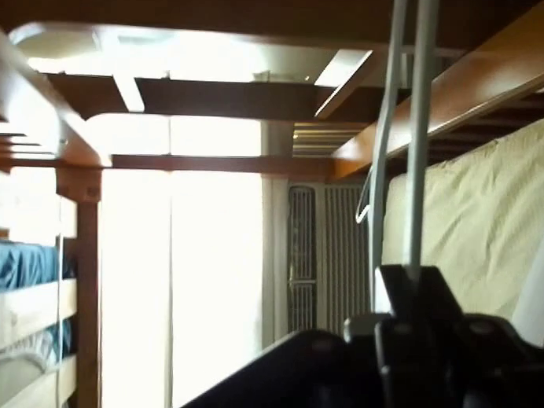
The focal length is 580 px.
I'd like the distance from the camera to the point at (124, 362).
The camera is 1.31 meters from the point at (124, 362).
Where along the depth axis is the point at (457, 192), counting from the camera?
Approximately 0.89 meters.
distance from camera to the grey louvred air conditioner at pixel (345, 258)?
Maybe 1.39 meters.
What distance separates the point at (300, 255) from the camera?
The point at (300, 255) sits about 1.38 meters away.
